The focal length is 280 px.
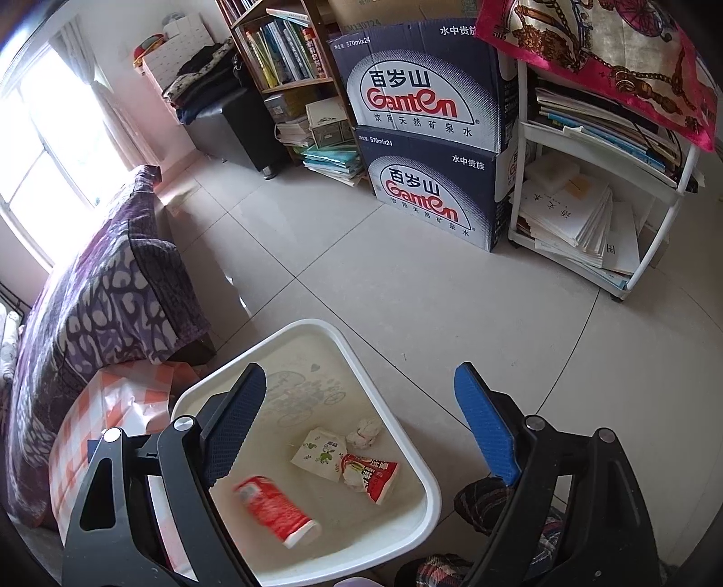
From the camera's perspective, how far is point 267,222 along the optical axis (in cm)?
85.8

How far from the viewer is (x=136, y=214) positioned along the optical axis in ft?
1.713

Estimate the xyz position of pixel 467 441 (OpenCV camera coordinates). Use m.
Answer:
(0.167, 0.233, 0.377)

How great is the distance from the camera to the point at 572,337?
0.406 m

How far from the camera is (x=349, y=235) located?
70.8 cm

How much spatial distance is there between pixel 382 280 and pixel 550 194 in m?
0.411

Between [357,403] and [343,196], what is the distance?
628 millimetres

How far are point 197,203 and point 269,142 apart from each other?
1.886ft

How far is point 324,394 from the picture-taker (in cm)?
36.3

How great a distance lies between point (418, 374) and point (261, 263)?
527 millimetres

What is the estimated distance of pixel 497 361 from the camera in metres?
0.435

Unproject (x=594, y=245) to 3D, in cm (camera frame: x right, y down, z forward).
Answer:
(43.6, -9.3, 38.0)

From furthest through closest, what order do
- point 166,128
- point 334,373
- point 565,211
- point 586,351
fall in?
1. point 166,128
2. point 565,211
3. point 586,351
4. point 334,373

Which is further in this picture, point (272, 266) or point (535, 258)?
point (272, 266)

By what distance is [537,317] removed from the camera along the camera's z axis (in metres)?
0.450

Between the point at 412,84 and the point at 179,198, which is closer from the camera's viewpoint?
the point at 412,84

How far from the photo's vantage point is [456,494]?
33.3 cm

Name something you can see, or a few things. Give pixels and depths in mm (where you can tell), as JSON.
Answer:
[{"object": "bin", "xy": [384, 407], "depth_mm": 194}, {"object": "wrapper", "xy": [319, 452], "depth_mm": 391}, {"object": "red carton", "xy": [276, 510]}]
